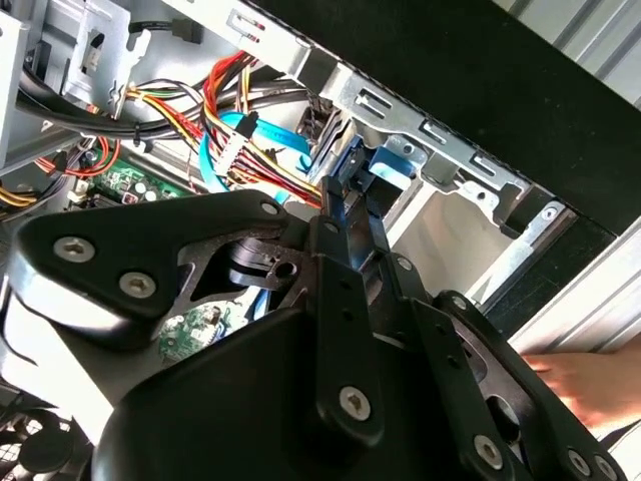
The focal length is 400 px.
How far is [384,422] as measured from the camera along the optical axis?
0.214 feet

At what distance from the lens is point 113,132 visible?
245 millimetres

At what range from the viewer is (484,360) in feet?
0.356

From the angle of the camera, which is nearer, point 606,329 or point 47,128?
point 47,128

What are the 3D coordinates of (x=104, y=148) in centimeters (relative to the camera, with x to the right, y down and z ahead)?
(-15.4, -6.4, 28.2)

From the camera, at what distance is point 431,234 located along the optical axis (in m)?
0.279

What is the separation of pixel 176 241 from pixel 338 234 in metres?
0.053

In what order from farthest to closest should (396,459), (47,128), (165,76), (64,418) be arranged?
(64,418) → (165,76) → (47,128) → (396,459)

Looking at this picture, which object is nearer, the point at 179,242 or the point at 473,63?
the point at 179,242

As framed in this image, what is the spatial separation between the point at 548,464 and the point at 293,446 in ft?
0.187

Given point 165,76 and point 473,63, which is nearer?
point 473,63

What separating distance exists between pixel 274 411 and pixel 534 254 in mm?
129

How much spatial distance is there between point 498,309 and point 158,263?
138mm

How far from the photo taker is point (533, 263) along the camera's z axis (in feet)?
0.502

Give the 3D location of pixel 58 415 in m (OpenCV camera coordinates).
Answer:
(-0.228, 0.155, 0.343)

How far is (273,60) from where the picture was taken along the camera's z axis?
0.127 metres

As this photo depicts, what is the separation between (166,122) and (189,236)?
7.71 inches

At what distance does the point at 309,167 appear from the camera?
0.686ft

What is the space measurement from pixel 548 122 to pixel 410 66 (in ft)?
0.162

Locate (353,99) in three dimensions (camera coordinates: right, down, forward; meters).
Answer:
(0.011, -0.046, 0.132)

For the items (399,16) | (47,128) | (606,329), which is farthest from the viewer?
(606,329)

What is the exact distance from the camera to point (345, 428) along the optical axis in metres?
0.060

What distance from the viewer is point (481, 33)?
116 mm
